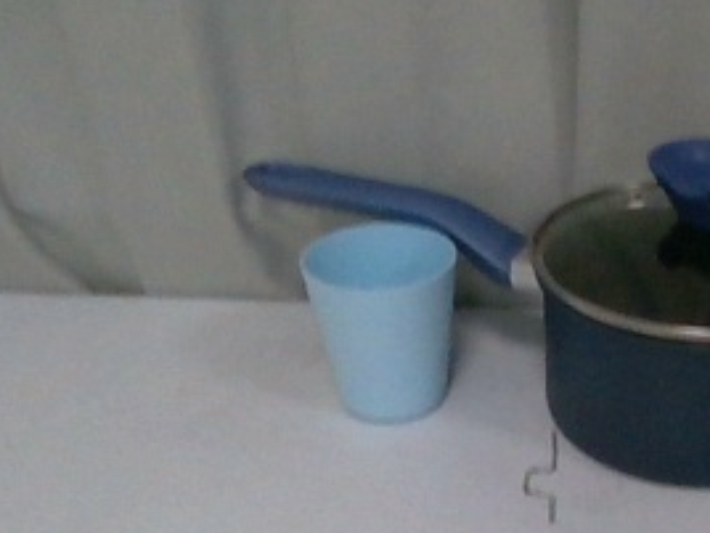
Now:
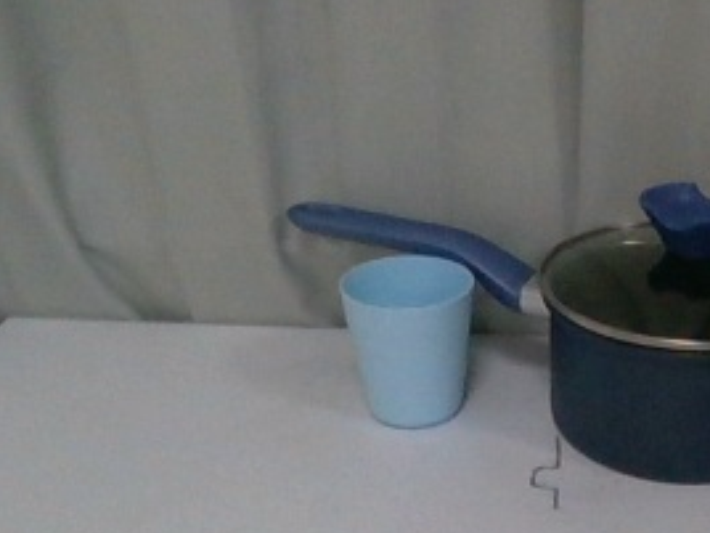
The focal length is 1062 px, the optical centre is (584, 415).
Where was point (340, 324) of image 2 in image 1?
[306, 301]
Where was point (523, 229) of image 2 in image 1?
[513, 186]
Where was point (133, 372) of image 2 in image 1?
[75, 356]
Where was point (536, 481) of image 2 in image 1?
[530, 487]
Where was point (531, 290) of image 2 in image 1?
[522, 264]
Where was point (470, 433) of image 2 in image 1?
[454, 428]
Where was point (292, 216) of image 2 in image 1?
[250, 178]
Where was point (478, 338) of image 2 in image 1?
[463, 314]
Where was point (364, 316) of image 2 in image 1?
[329, 299]
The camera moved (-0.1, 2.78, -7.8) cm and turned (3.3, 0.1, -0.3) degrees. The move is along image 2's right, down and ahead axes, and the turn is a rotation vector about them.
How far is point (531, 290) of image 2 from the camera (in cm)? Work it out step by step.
Match in image 1: (522, 264)
Lens distortion: small
Without the rotation = (522, 264) rotated by (-3.3, -0.1, 0.3) degrees = (521, 326)
Shift in y = 326 - 290 = 36 px
Pixels from centre = 326 - 415 = -89 px
Depth = (focal length * move down - pixels from centre * move ahead) / shift = (1062 * 2.78 - (-89) * (-7.8)) / 36 = (2952.36 - 694.2) / 36 = 2258.16 / 36 = 62.7 cm
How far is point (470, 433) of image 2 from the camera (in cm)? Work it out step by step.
Match in image 1: (454, 428)
Lens distortion: small
Without the rotation = (454, 428) rotated by (-3.3, -0.1, 0.3) degrees = (452, 489)
Shift in y = 489 - 433 = 56 px
Pixels from centre = 489 - 415 = 74 px
Depth = (focal length * move down - pixels from centre * move ahead) / shift = (1062 * 2.78 - 74 * (-7.8)) / 56 = (2952.36 - (-577.2)) / 56 = 3529.56 / 56 = 63.0 cm
